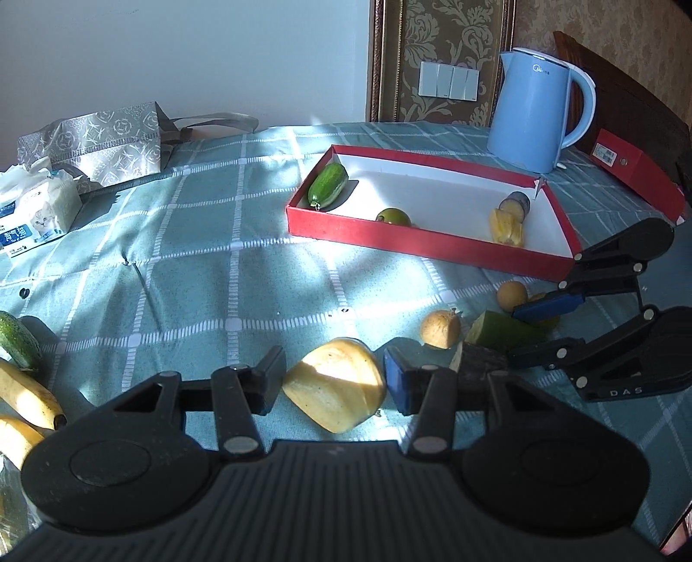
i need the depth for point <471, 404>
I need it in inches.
around 3.4 inches
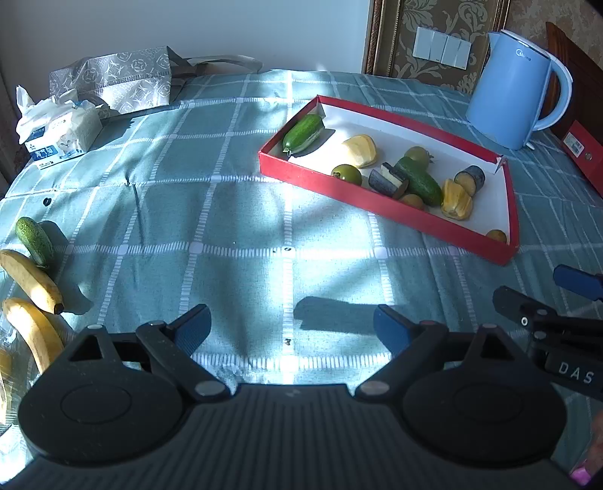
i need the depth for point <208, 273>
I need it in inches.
around 9.7 inches
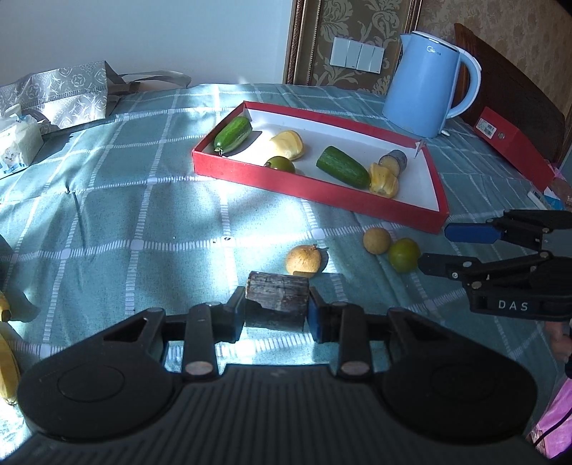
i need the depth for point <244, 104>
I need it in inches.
around 16.4 inches
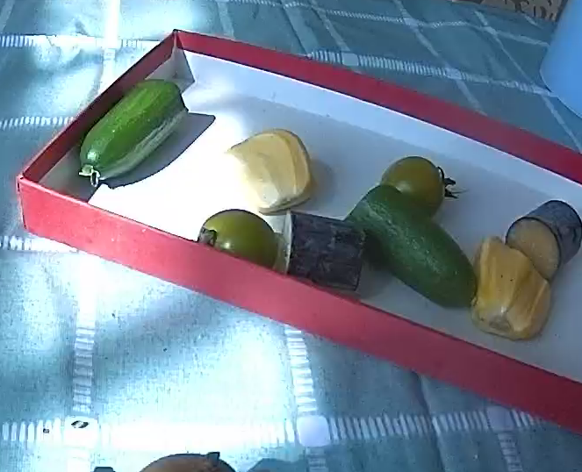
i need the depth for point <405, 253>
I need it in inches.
around 11.9 inches
